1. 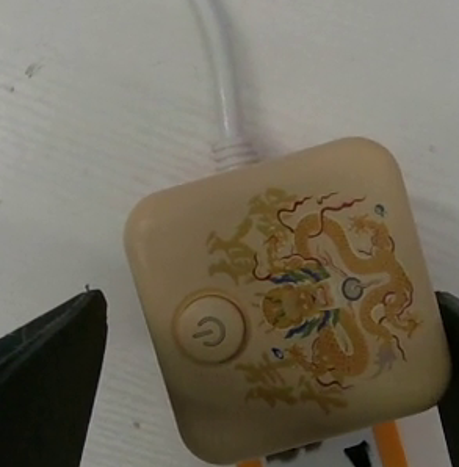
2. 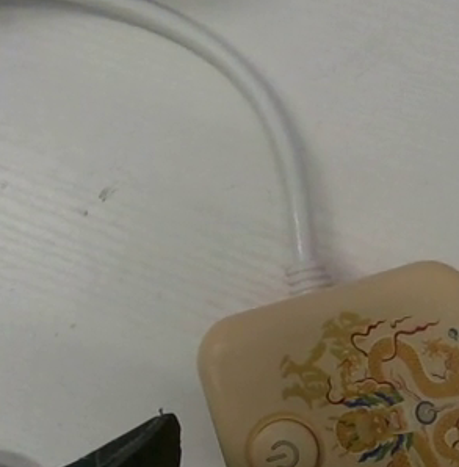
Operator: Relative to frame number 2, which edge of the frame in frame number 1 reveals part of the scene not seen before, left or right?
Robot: right
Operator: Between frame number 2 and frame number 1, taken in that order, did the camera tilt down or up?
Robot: down
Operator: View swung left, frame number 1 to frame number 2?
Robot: yes
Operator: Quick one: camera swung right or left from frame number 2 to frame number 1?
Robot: right
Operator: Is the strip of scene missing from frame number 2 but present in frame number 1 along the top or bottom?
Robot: bottom
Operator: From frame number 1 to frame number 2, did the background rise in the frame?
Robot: no
